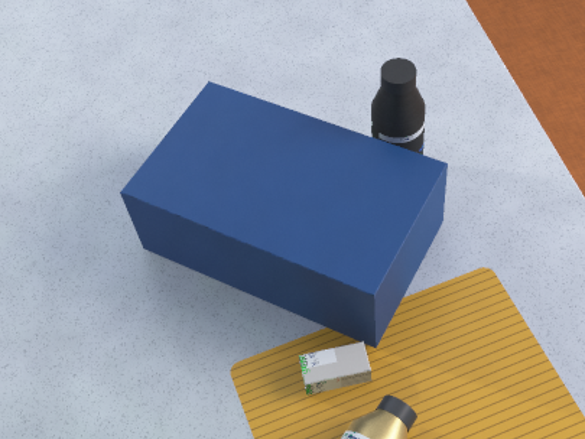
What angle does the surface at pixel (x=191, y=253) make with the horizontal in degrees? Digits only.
90
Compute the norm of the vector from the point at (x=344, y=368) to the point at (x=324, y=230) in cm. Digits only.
11.2
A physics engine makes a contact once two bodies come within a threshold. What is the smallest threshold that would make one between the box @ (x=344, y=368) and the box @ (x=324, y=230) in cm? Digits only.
0.8
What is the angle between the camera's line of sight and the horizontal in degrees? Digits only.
54
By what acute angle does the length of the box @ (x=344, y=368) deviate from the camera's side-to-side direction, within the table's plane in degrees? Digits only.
10
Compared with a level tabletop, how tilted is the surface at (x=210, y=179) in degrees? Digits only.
0
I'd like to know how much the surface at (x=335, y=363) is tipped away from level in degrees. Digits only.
0
